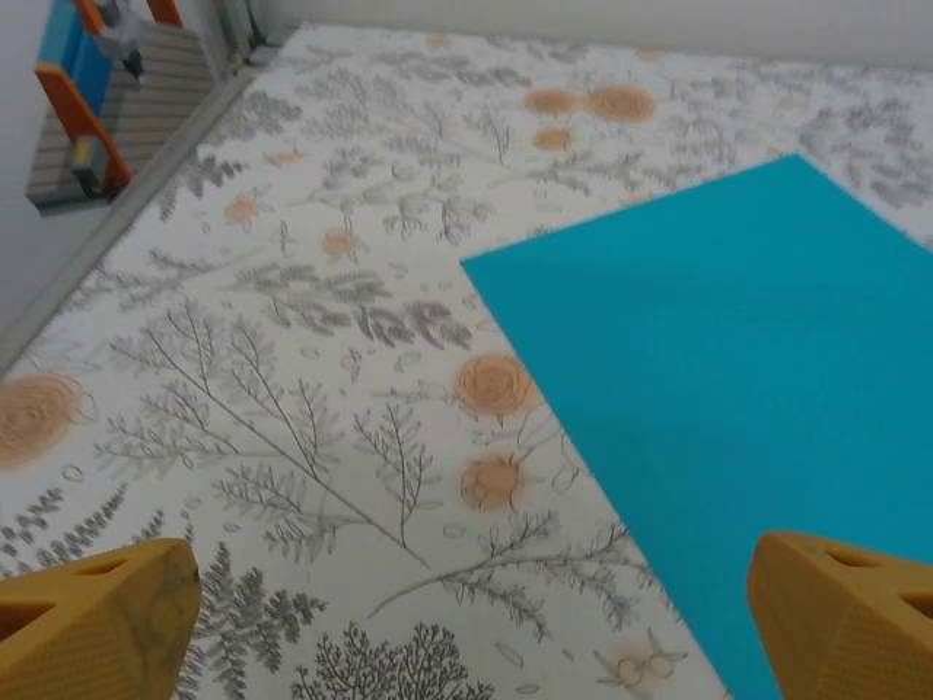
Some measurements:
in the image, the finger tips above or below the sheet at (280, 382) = below
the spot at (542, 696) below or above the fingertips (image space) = below
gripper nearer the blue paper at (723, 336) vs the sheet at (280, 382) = the sheet
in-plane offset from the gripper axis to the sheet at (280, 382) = left by 2.9 inches / down by 1.4 inches
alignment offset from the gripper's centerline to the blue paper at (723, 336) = right by 4.0 inches / down by 0.9 inches
